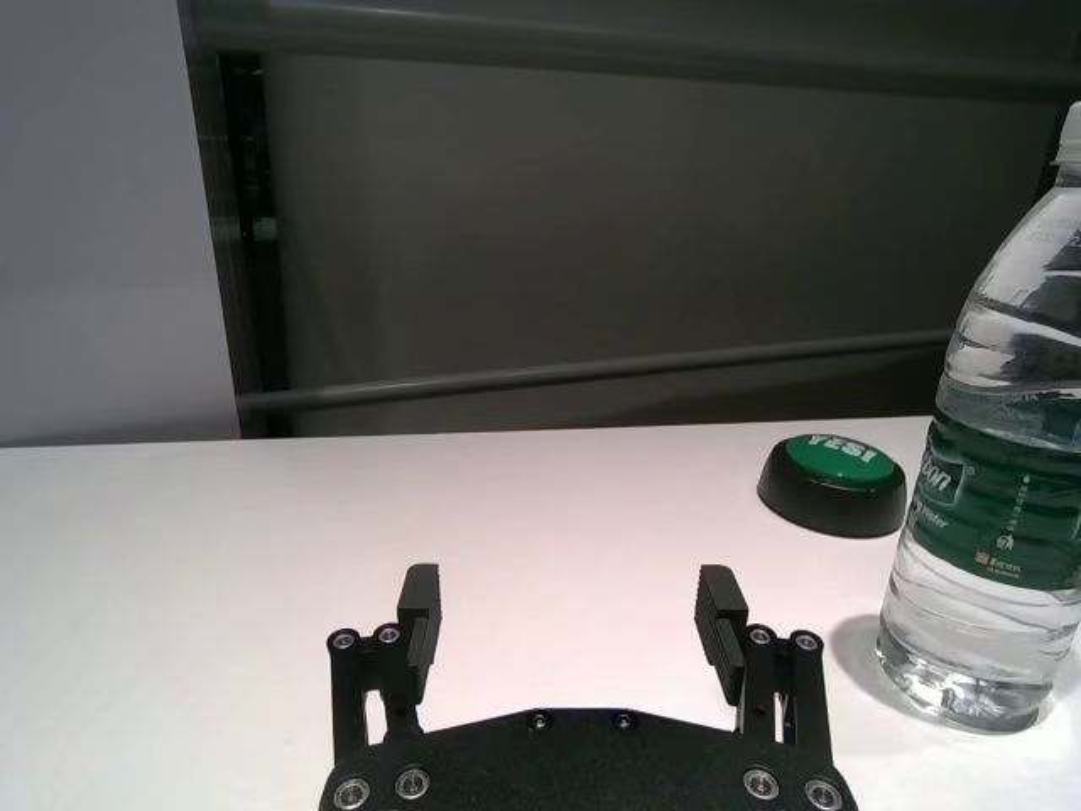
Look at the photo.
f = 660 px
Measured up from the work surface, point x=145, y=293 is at 10.4 centimeters.
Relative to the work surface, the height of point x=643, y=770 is 11.8 centimeters.
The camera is 20.4 centimeters above the work surface.
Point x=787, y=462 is 3.3 centimeters above the work surface.
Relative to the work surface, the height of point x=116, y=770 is 0.0 centimeters.
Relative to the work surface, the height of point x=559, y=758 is 11.8 centimeters.
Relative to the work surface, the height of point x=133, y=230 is 14.6 centimeters.
